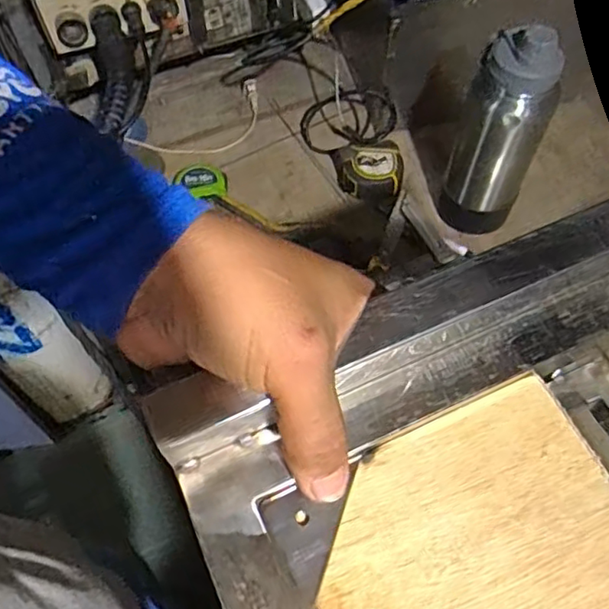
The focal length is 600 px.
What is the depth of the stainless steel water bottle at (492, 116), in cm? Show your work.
Opposite edges: (541, 23), (461, 232)
Actual size ≈ 24.2 cm
Size in pixels = sqrt((541 - 461)^2 + (232 - 23)^2) = 224 px
Depth = focal length * actual size / size in pixels = 600 * 24.2 / 224 = 64.8 cm
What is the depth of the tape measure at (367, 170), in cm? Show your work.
Opposite edges: (334, 166), (403, 166)
Actual size ≈ 9.3 cm
Size in pixels = 403 - 334 = 69 px
Depth = focal length * actual size / size in pixels = 600 * 9.3 / 69 = 80.9 cm
